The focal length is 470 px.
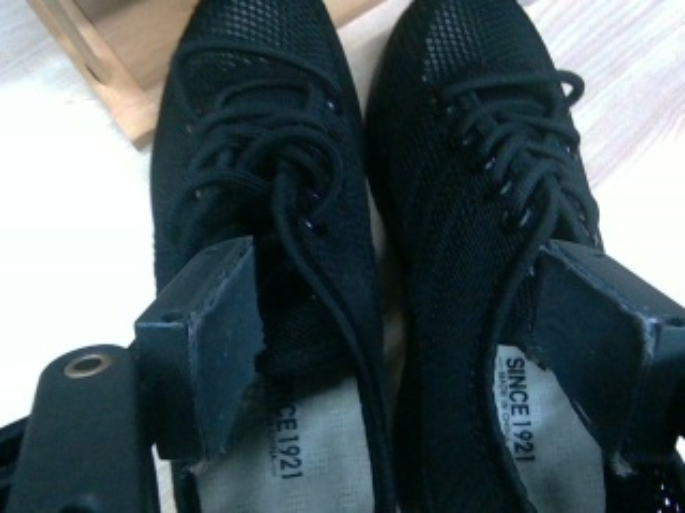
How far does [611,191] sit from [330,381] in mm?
187

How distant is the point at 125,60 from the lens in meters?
0.253

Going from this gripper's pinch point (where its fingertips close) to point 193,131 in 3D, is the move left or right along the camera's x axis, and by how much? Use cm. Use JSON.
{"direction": "left", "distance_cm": 6.6}

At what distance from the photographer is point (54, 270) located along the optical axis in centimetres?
22.5

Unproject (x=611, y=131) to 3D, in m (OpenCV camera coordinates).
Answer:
(0.154, -0.072, 0.261)

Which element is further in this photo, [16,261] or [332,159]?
[16,261]

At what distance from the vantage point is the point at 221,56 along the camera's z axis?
0.179m

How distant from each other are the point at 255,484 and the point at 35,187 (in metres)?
0.182

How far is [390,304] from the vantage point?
227 mm

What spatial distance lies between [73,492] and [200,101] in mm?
152

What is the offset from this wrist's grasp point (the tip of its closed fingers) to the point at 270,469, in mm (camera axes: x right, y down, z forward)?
(-40, 73, 63)

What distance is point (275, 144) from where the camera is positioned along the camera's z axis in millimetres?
153

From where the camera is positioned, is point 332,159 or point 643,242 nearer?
point 332,159

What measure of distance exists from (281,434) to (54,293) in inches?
5.15

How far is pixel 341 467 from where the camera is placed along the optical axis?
176 millimetres

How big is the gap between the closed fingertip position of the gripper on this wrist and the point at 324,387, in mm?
86

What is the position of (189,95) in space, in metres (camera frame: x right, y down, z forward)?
(-0.057, -0.061, 0.176)

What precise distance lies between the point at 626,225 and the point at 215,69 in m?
0.219

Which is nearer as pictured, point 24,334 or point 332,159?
point 332,159

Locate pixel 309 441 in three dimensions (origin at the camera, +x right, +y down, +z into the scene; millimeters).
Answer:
(-13, 71, 179)

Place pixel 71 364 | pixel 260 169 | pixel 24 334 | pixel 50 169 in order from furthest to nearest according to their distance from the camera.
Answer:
1. pixel 50 169
2. pixel 24 334
3. pixel 260 169
4. pixel 71 364

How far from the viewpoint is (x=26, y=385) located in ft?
0.690

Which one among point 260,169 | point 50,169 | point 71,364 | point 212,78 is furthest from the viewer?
point 50,169

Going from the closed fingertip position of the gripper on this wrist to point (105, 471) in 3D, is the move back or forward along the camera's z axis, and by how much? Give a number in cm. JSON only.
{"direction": "back", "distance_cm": 6.1}

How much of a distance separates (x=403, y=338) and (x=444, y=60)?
129mm

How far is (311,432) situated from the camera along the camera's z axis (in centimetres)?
18.0

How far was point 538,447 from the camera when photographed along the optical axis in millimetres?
181
